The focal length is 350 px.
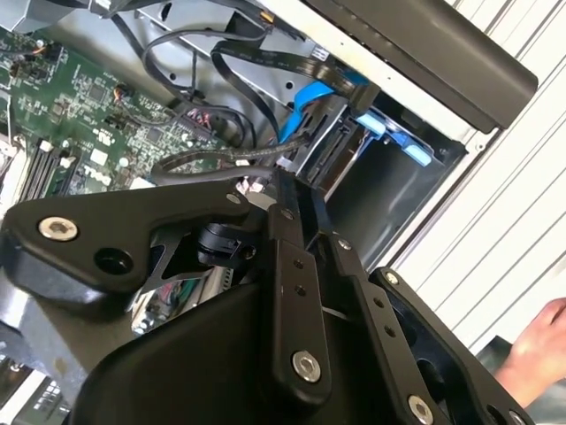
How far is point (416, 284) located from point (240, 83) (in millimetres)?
313

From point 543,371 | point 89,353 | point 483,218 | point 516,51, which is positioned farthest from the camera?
point 543,371

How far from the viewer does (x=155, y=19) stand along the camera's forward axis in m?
0.219

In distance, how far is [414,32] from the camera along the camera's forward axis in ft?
0.528

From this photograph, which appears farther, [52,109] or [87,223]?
[52,109]

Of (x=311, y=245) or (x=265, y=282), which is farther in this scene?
(x=311, y=245)

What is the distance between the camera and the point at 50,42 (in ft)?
0.961

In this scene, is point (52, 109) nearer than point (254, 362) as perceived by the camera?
No

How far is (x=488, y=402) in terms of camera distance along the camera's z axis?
3.15 inches

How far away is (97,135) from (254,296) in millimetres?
300

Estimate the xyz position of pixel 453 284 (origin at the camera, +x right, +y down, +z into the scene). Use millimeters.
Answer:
(202, 87, 410)

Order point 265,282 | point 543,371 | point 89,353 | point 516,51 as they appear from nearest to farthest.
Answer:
point 89,353
point 265,282
point 516,51
point 543,371

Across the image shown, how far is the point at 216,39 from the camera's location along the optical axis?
0.731ft

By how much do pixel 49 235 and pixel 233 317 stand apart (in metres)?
0.041

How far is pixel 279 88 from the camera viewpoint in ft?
0.769

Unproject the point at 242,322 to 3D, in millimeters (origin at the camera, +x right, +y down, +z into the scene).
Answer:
(-9, 25, 78)

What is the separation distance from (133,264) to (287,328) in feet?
0.112

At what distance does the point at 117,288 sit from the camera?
0.217 ft

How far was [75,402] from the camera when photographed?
53 mm

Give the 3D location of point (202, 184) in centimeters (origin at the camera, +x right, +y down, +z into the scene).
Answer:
(-2.5, -0.8, 11.1)

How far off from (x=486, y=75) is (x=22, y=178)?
0.382 metres

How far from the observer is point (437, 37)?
6.39 inches

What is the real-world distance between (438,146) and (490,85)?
0.039m
